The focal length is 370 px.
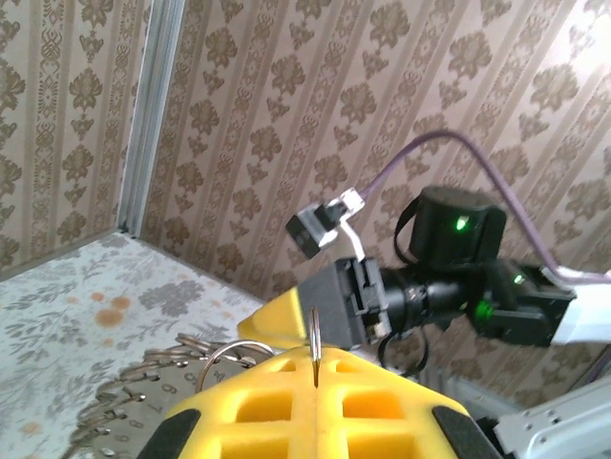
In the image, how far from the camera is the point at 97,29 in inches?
23.47

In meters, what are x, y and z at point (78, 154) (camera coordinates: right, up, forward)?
(-0.418, 0.137, 0.670)

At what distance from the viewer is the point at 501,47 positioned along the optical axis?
1.920 ft

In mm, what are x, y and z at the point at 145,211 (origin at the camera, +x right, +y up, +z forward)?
(-384, 43, 873)

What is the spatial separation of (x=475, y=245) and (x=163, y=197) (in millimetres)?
722

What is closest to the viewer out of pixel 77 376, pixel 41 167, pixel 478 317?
pixel 478 317

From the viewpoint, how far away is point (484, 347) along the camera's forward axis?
2.461 ft

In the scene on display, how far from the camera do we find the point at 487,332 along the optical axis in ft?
1.037

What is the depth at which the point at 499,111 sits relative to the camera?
2.015ft

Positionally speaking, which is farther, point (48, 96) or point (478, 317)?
point (48, 96)

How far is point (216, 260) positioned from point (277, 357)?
805 mm

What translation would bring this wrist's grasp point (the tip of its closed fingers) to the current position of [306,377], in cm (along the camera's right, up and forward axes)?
(-0.2, 0.5, -1.9)

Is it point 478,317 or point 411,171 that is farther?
point 411,171

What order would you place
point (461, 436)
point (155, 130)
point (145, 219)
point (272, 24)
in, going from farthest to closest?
point (145, 219)
point (155, 130)
point (272, 24)
point (461, 436)

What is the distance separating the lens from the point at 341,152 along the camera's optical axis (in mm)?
704

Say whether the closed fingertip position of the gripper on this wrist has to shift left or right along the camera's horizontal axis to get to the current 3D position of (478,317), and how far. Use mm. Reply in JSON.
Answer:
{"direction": "right", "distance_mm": 144}

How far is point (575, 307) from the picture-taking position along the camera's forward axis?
31.8 cm

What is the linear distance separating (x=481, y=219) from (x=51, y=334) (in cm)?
58.6

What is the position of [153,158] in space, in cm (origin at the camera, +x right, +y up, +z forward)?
(-34.1, 15.7, 81.3)

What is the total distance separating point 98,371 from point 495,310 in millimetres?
505

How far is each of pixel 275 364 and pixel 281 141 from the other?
26.78 inches

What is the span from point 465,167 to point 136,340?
61.9cm

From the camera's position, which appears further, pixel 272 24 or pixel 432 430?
pixel 272 24

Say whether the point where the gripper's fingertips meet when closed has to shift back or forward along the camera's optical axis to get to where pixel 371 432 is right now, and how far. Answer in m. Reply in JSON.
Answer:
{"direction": "back", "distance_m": 0.036}

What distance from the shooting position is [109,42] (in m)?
0.627

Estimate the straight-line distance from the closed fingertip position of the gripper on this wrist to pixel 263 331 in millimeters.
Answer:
170

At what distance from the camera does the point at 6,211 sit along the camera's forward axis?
58.3 centimetres
